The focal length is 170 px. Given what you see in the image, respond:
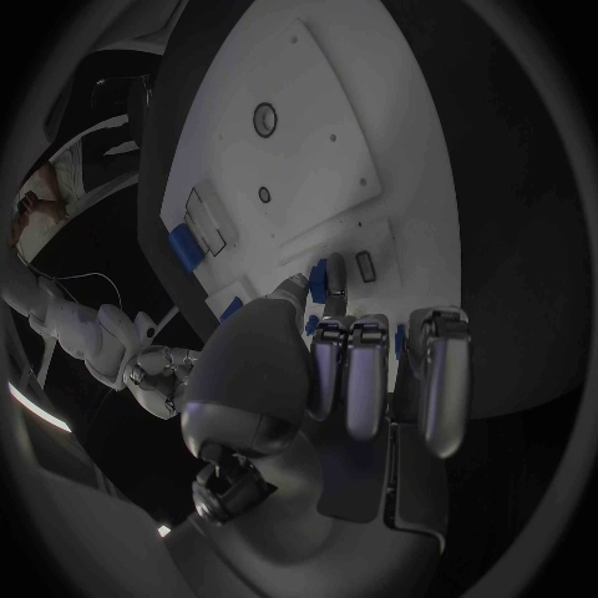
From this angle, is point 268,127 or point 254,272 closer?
point 268,127

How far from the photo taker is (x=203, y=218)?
0.170 metres

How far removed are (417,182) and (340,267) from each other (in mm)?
75

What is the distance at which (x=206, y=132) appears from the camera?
0.411ft

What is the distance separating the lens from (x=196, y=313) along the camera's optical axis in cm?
44.1

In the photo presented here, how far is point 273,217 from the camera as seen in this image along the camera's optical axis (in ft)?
0.471

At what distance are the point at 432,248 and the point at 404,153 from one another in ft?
0.194

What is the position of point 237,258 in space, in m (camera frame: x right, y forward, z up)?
(-0.084, 0.209, 0.044)

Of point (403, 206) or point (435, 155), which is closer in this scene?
point (435, 155)

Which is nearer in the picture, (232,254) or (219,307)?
(232,254)

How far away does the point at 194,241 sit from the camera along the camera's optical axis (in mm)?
223

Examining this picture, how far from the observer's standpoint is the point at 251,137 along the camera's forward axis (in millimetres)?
109

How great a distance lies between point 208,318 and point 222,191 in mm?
321

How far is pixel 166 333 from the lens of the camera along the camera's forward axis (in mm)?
928

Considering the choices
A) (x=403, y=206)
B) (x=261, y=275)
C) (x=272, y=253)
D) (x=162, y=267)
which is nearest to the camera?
(x=403, y=206)

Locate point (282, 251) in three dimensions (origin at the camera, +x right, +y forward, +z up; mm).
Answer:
(-21, 171, 40)

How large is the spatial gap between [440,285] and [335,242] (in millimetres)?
95

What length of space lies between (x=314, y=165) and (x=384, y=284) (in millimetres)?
92

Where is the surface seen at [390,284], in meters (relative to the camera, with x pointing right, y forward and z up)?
(0.072, 0.128, 0.010)

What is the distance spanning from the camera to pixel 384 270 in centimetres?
12.4

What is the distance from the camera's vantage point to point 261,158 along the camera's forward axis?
0.116m

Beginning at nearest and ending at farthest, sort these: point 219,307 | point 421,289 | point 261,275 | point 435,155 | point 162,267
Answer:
point 435,155 < point 421,289 < point 261,275 < point 219,307 < point 162,267

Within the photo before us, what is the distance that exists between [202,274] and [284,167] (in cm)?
23.9
